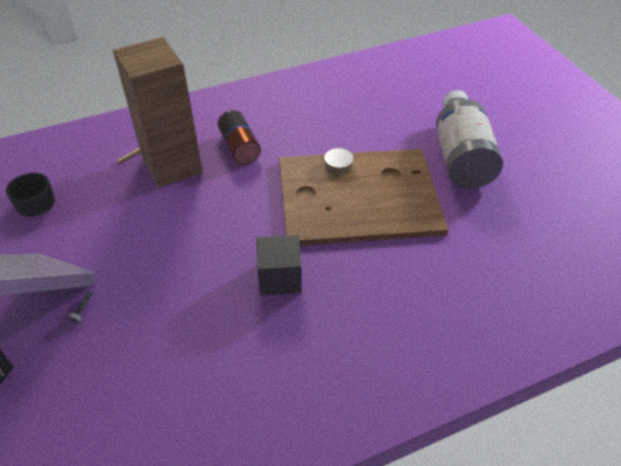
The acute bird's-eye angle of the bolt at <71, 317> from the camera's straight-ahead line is 14°.
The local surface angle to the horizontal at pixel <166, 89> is 90°.
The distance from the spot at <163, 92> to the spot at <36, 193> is 191 millimetres.
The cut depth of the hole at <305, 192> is 4 millimetres.
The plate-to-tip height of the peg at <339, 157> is 12 millimetres.
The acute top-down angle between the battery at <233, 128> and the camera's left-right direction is 68°.
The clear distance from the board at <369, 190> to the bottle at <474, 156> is 18 millimetres.
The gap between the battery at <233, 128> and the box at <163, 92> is 35 millimetres.
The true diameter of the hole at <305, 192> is 22 millimetres.
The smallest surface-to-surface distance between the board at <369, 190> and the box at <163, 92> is 86 millimetres.
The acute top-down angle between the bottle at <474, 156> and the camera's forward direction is 2°.
